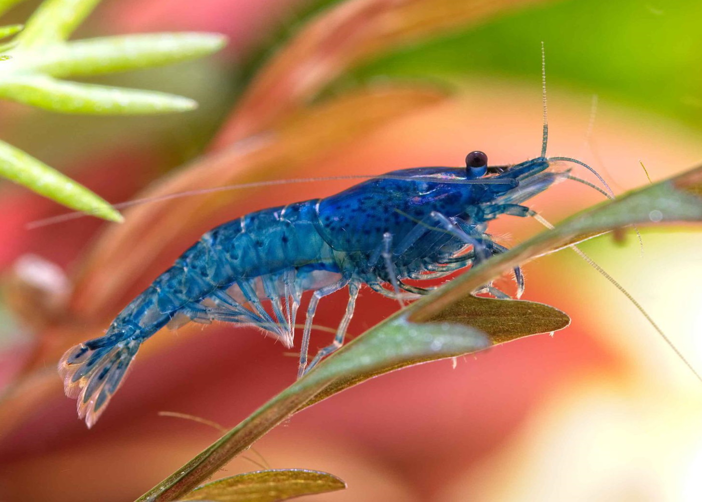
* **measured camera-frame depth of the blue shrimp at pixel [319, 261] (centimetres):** 4.3
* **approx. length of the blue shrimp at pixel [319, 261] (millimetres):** 24
